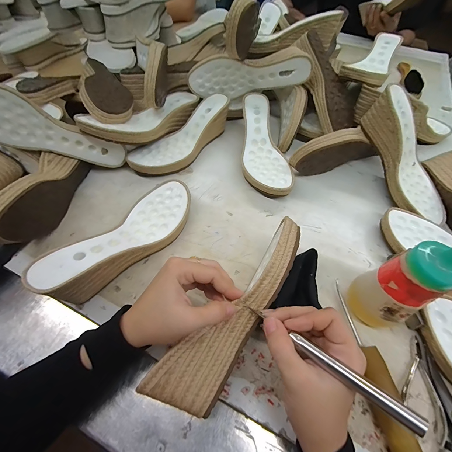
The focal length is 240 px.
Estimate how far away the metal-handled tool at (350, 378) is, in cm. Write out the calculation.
Edges: (288, 333), (427, 432)
True size across the line of sight ≈ 14.6 cm
Apparent size = √((427 − 288)² + (432 − 333)²) = 171 px
Depth = focal length × true size ÷ apparent size = 240 × 14.6 ÷ 171 = 20.5 cm
